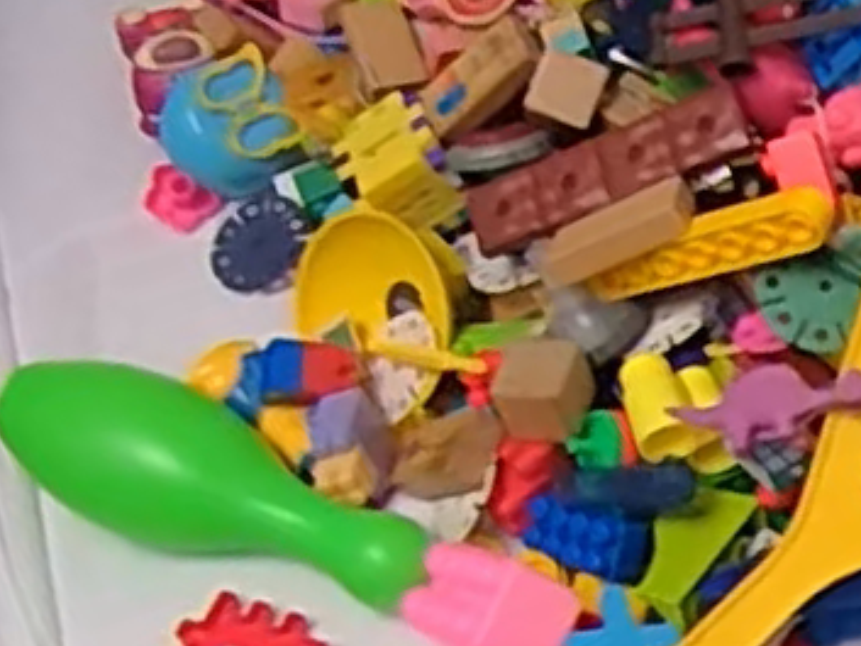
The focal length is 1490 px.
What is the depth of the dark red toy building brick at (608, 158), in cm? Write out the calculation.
Edges: (473, 229), (743, 112)
Real span ≈ 12.3 cm
Apparent span = √((743 − 473)² + (229 − 112)²) = 294 px
Depth = focal length × real span ÷ apparent span = 1490 × 12.3 ÷ 294 = 62.3 cm
